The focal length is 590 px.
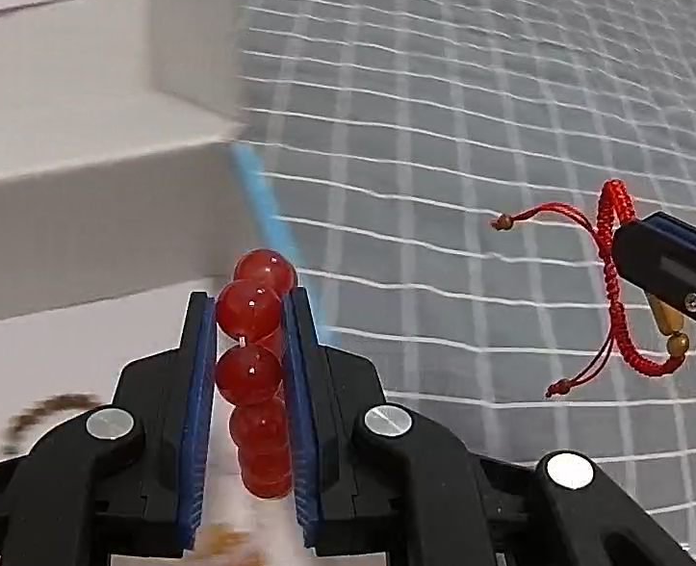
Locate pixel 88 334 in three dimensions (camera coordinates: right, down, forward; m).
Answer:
(-0.144, 0.033, 0.312)

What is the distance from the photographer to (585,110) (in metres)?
0.53

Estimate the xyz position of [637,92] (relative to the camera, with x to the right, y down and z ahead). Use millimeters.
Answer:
(324, -188, 569)

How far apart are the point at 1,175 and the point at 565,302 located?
352mm

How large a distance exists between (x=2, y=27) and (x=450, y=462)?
1.462ft

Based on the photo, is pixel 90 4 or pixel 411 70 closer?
pixel 90 4

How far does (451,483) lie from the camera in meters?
0.07

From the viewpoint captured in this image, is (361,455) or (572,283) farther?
(572,283)

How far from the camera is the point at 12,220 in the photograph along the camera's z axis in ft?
0.78

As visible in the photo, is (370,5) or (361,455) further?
(370,5)

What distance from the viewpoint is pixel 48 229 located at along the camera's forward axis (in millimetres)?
252

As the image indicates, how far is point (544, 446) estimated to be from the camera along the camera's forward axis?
13.28 inches

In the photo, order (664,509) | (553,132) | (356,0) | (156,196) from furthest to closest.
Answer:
(356,0)
(553,132)
(664,509)
(156,196)

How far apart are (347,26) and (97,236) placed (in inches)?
14.11

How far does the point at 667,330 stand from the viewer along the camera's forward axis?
0.570ft

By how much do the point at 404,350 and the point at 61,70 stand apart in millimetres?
325

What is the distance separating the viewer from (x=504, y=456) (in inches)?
12.97

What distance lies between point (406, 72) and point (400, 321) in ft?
0.82

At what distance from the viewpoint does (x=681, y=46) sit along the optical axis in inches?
25.68

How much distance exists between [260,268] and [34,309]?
0.774ft

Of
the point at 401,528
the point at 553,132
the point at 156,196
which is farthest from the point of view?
the point at 553,132

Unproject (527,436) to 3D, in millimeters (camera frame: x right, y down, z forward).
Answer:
(109, 94, 339)

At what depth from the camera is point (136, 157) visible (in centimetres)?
23.8
